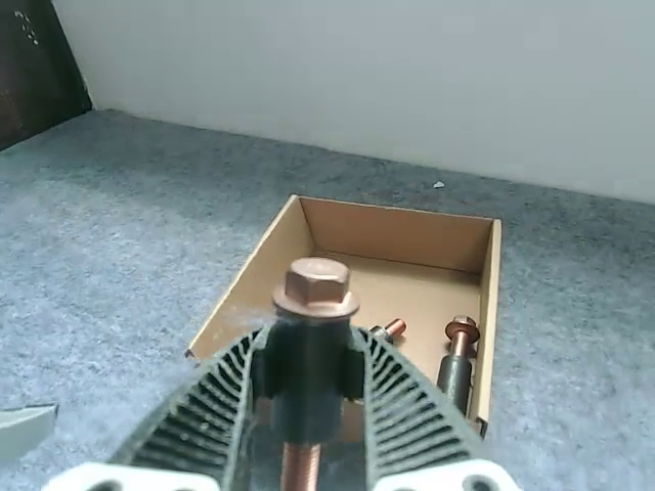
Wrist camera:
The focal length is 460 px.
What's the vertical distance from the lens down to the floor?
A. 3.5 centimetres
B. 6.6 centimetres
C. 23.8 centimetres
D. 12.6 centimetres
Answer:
C
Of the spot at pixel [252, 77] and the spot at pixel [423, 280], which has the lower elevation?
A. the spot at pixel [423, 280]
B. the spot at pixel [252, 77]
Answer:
A
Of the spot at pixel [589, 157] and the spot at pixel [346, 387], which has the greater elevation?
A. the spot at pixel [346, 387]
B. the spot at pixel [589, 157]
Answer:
A
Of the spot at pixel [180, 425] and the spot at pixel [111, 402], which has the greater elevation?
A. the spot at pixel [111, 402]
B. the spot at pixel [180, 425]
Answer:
B
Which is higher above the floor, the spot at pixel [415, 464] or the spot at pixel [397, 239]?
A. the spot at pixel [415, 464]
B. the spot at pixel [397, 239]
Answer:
A
